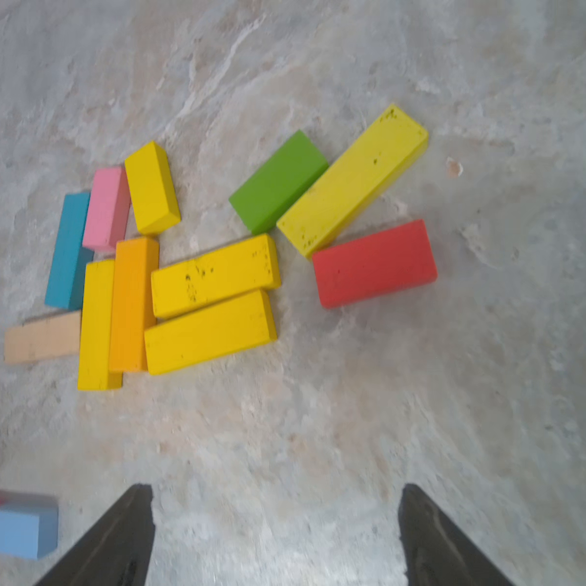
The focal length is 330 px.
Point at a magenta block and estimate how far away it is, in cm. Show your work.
Pixel: (108, 210)
Opposite edges: (101, 252), (116, 167)
Size in pixels = sqrt((116 - 101)^2 + (252 - 167)^2) = 86 px
Actual size ≈ 6.4 cm
Depth = focal length * actual size / size in pixels = 330 * 6.4 / 86 = 24.6 cm
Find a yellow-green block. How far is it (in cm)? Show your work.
Pixel: (391, 143)
Opposite edges: (334, 162), (372, 200)
Size in pixels = sqrt((372 - 334)^2 + (200 - 162)^2) = 54 px
Actual size ≈ 3.1 cm
Depth = focal length * actual size / size in pixels = 330 * 3.1 / 54 = 18.9 cm
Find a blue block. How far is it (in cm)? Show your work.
Pixel: (66, 275)
Opposite edges: (63, 309), (85, 192)
Size in pixels = sqrt((85 - 63)^2 + (309 - 192)^2) = 119 px
Actual size ≈ 9.1 cm
Depth = focal length * actual size / size in pixels = 330 * 9.1 / 119 = 25.2 cm
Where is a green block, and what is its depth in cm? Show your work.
Pixel: (297, 163)
Opposite edges: (261, 166), (295, 201)
Size in pixels = sqrt((295 - 261)^2 + (201 - 166)^2) = 49 px
Actual size ≈ 3.2 cm
Depth = focal length * actual size / size in pixels = 330 * 3.2 / 49 = 21.6 cm
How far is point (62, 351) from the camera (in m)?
0.26
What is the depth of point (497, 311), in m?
0.16
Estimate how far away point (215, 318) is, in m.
0.21
